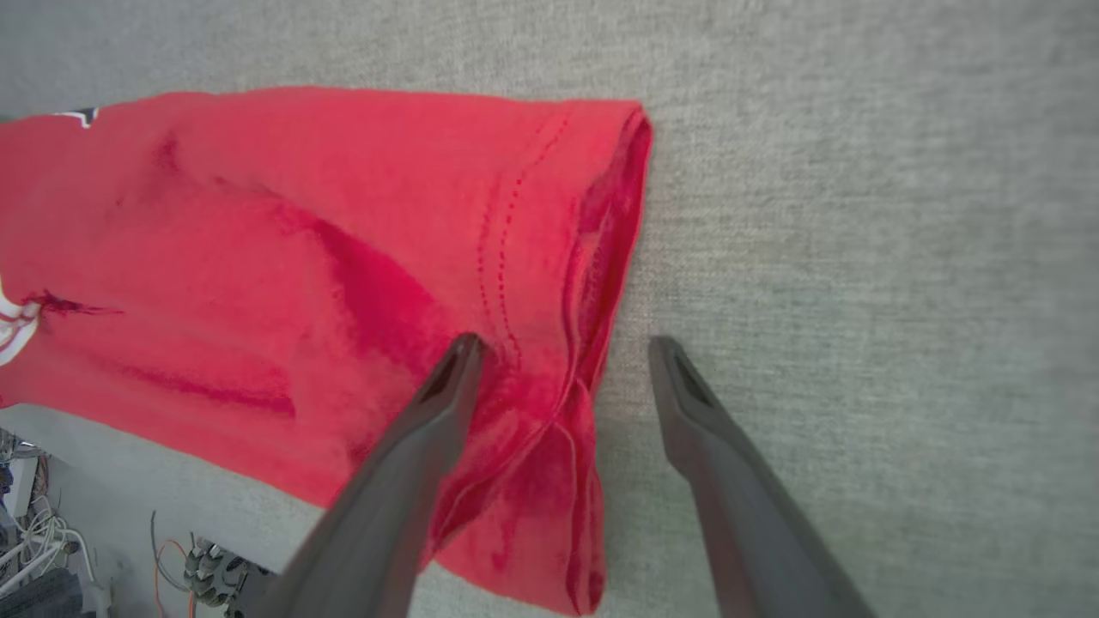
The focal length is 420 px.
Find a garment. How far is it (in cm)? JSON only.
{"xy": [264, 239], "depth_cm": 13.2}
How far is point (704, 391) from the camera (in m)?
0.085
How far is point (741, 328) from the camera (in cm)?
9.3
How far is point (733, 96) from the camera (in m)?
0.088
